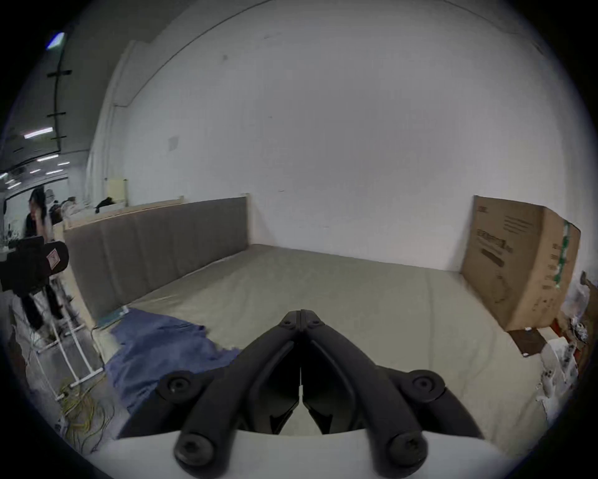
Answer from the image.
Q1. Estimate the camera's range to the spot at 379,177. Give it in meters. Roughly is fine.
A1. 0.91 m

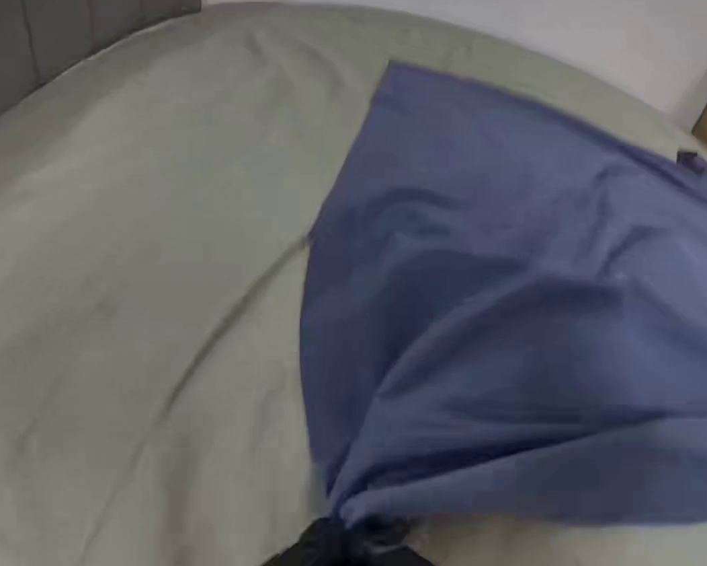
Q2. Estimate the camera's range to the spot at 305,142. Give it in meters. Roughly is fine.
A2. 0.24 m

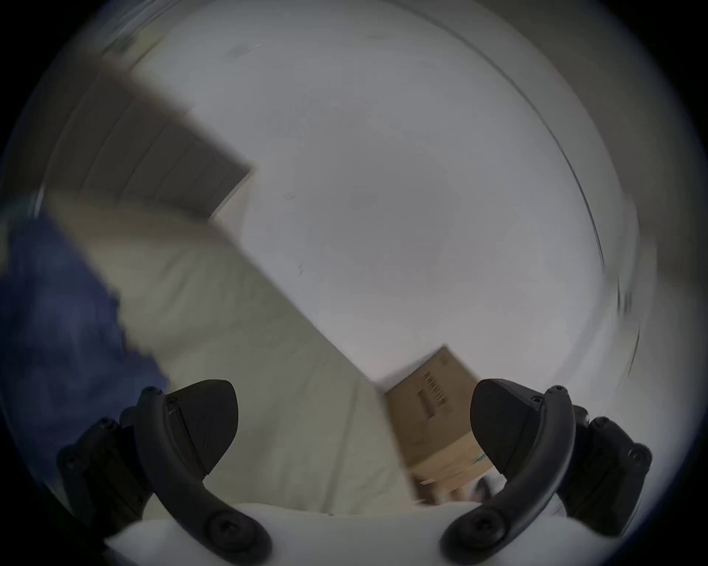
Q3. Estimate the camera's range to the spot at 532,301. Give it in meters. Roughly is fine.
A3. 1.18 m

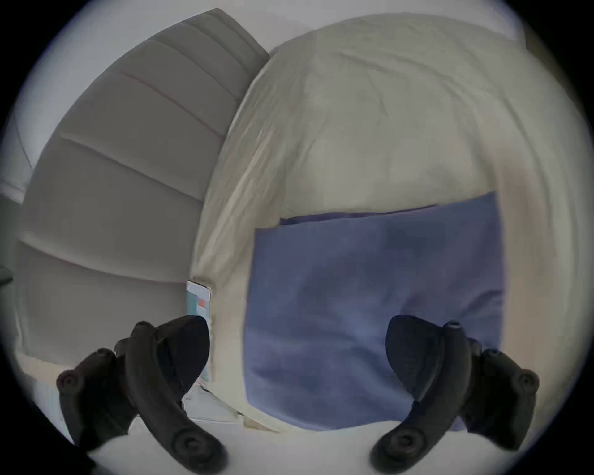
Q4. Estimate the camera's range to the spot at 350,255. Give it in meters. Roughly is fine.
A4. 0.16 m

